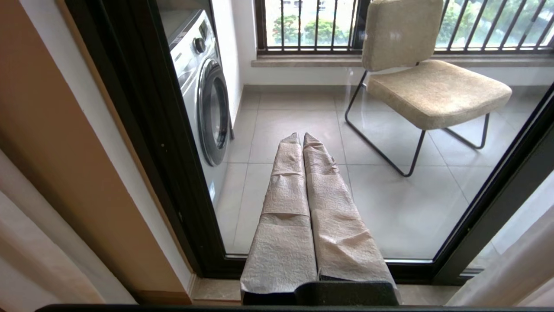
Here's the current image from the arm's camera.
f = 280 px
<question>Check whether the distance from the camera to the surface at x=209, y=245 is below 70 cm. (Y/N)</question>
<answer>N</answer>
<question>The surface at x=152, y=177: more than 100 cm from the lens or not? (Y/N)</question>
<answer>N</answer>
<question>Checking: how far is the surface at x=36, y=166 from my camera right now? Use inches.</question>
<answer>23.9 in</answer>
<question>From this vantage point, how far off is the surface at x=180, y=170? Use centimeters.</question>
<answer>78.6 cm</answer>
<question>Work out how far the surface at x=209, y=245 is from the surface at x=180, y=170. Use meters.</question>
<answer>0.382 m</answer>
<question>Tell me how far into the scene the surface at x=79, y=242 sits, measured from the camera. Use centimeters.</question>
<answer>72.8 cm</answer>
